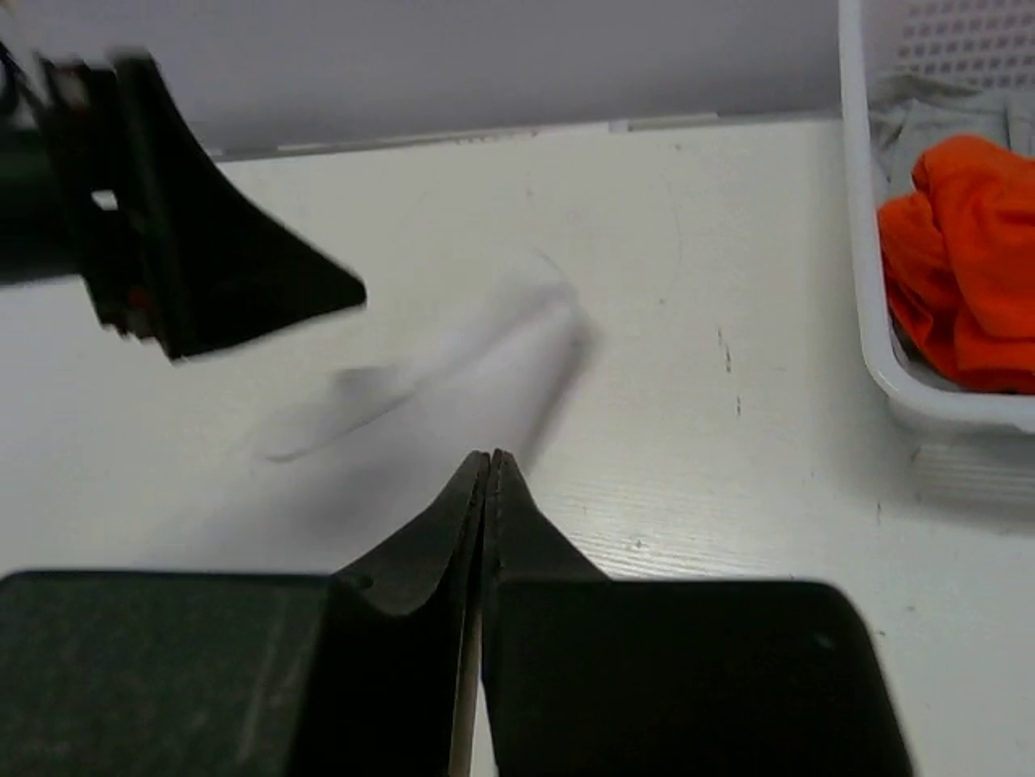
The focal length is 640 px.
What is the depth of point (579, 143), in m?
0.564
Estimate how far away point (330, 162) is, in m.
0.637
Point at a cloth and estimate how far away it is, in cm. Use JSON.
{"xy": [958, 238], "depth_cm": 32.2}
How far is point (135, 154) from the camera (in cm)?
19.7
